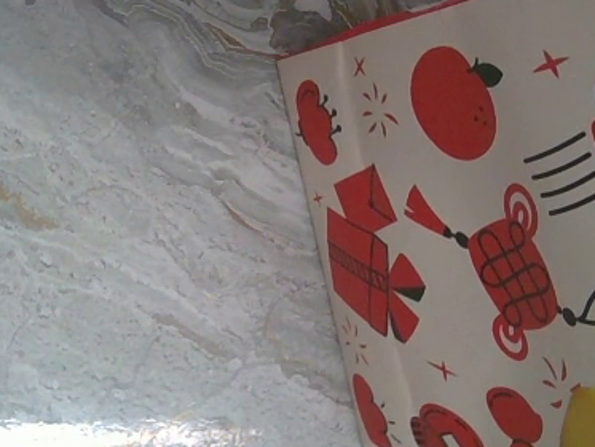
Input: Quick one: depth of the spot at (417,16), in centimeters? Format: JSON
Output: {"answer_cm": 21.3}
Input: From the camera, how far is the spot at (345,350), in centimeters? Format: JSON
Output: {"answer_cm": 31.5}
Input: camera to the spot at (562,313) longer than camera to the spot at (426,262)? Format: JSON
Output: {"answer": false}
